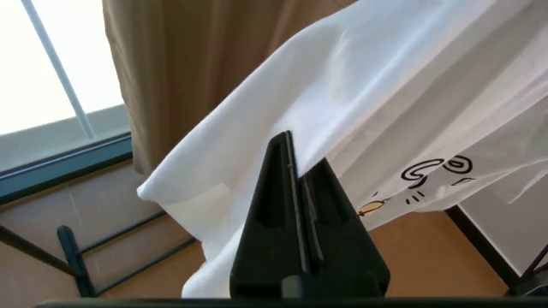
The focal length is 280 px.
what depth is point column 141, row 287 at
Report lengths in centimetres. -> About 101.9 centimeters
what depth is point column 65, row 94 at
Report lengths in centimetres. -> About 104.4 centimeters
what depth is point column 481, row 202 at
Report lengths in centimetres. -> About 146.2 centimeters
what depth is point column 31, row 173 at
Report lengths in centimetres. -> About 109.4 centimeters
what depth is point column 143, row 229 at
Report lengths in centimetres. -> About 113.5 centimeters
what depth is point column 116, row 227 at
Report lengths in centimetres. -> About 111.1 centimeters
